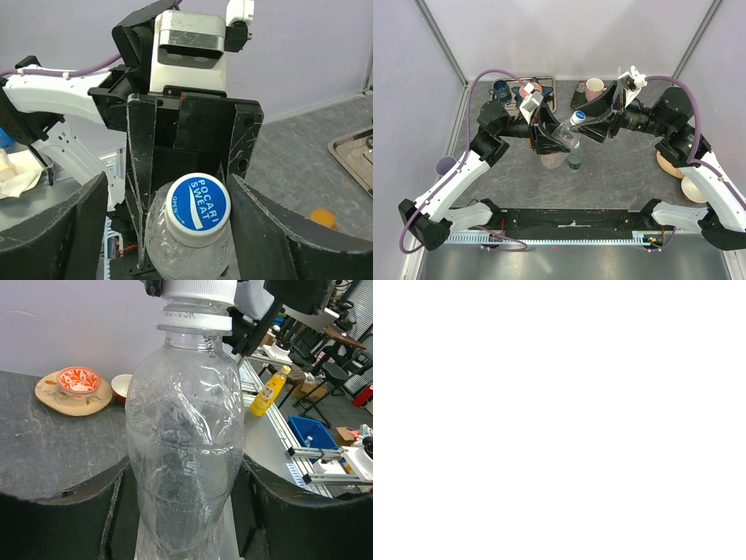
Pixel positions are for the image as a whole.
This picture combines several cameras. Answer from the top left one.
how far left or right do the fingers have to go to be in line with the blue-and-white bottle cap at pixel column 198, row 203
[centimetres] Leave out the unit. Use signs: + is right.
+1.3
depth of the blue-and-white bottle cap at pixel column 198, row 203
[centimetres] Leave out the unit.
13.2
